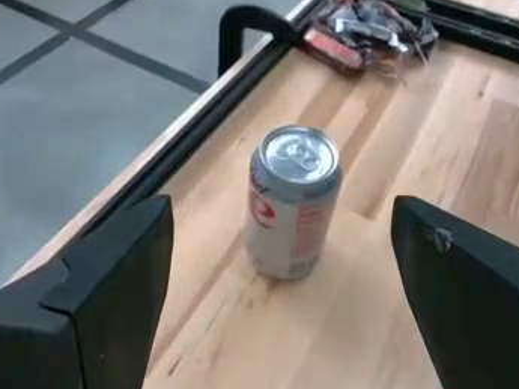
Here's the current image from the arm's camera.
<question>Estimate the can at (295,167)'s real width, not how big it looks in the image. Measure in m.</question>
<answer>0.06m.</answer>
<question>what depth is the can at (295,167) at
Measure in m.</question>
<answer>0.33m.</answer>
